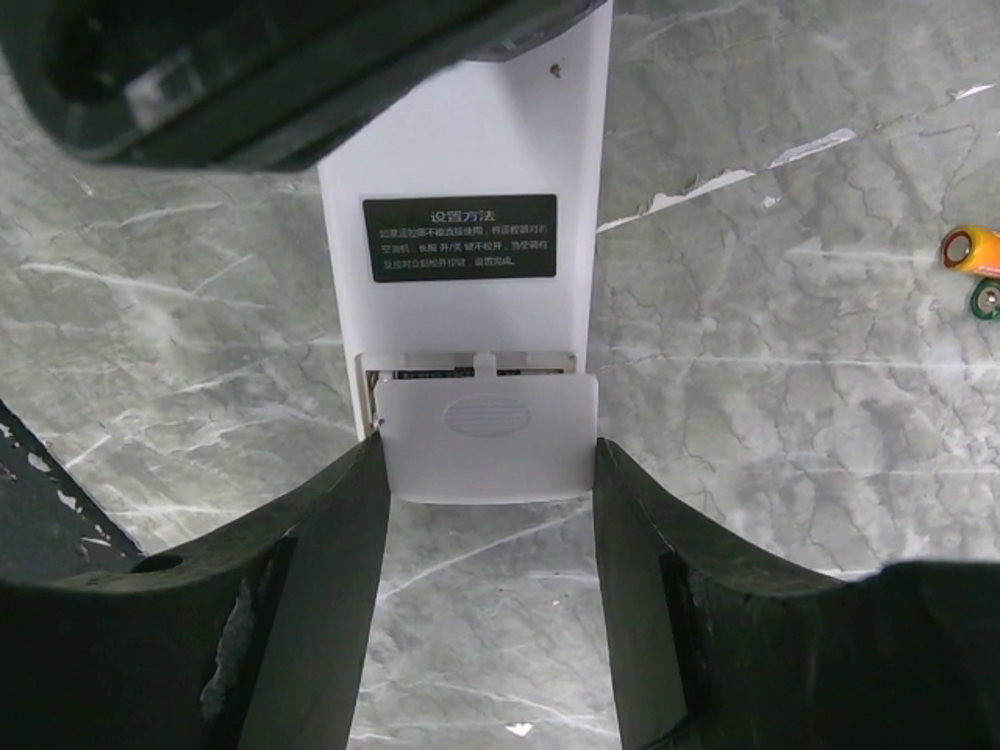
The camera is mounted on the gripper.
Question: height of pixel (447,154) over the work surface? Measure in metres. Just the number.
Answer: 0.019

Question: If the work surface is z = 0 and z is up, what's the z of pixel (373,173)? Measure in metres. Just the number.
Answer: 0.019

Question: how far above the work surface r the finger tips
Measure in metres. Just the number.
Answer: 0.015

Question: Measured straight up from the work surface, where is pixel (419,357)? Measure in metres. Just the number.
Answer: 0.019

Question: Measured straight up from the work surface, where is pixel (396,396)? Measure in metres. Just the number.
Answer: 0.022

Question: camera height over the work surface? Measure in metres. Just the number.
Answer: 0.137

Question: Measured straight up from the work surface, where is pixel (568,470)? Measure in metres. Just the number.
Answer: 0.027

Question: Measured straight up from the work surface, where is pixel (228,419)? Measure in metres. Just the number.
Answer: 0.000

